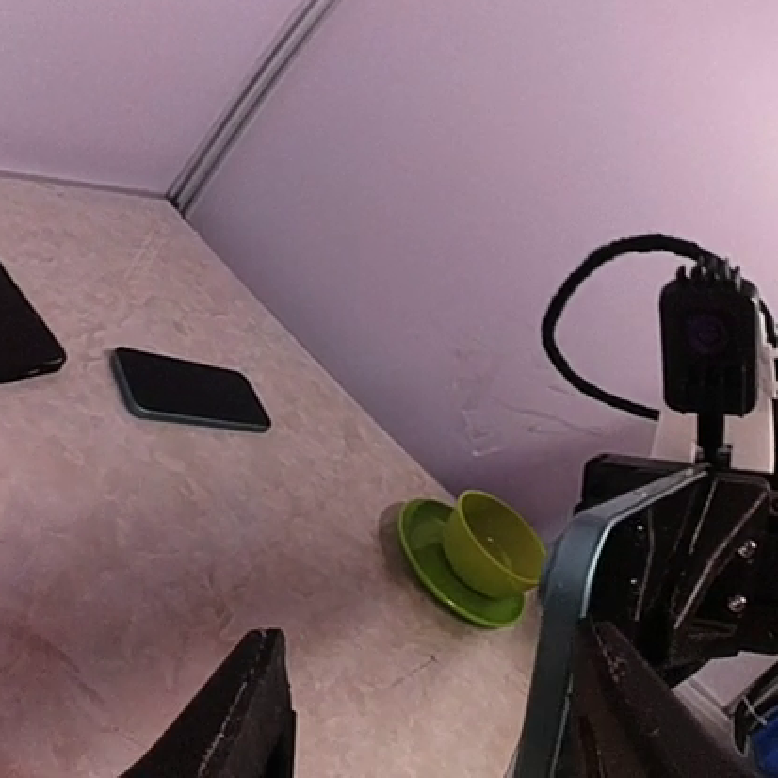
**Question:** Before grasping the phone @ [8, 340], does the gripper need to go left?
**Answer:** Yes

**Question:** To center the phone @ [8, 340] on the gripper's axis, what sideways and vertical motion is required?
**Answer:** Left: 290 mm, down: 99 mm

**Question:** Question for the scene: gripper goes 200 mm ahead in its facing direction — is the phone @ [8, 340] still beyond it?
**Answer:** Yes

